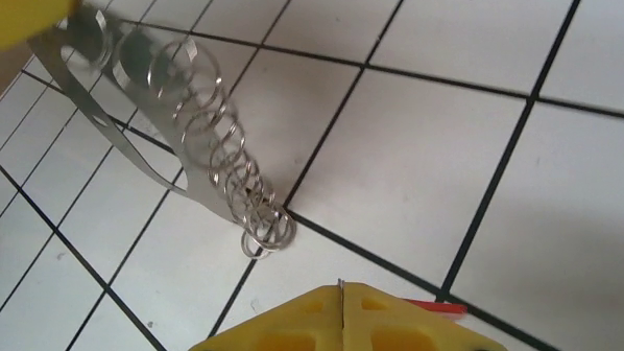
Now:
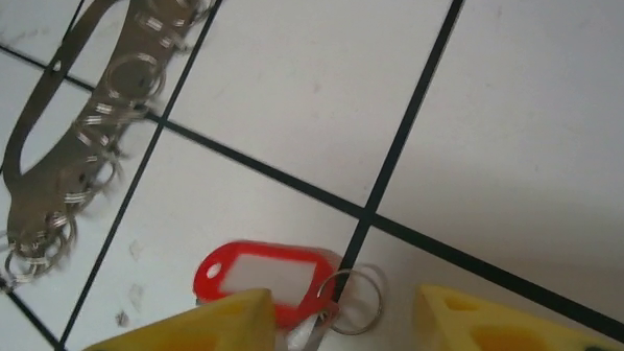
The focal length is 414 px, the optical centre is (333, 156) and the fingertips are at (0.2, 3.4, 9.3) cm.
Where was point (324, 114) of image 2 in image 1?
[411, 218]
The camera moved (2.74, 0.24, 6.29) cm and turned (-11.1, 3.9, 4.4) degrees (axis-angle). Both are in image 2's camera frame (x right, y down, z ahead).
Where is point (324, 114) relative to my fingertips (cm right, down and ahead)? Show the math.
Same point in image 1: (411, 218)
Lens distortion: small
Corrected for the turn = (411, 218) rotated by (11.1, -3.9, -4.4) degrees = (383, 132)
Shift in x = 383 - 324 = 59 px
Pixels from centre = 383 - 333 = 50 px
Depth = (focal length * move right - pixels from centre * move ahead) / shift = (414 * 2.74 - 50 * 6.29) / 59 = (1134.36 - 314.5) / 59 = 819.86 / 59 = 13.9 cm
Right of the camera = (x - centre x) * depth / focal length = (324 - 333) * 13.9 / 414 = -0.3 cm
Down from the camera = (y - centre y) * depth / focal length = (114 - 156) * 13.9 / 414 = -1.4 cm
Offset = (right, down, depth) - fingertips = (-0.3, -1.4, 13.9) - (0.2, 3.4, 9.3) = (-0.5, -4.8, 4.6) cm
Between the fingers? no
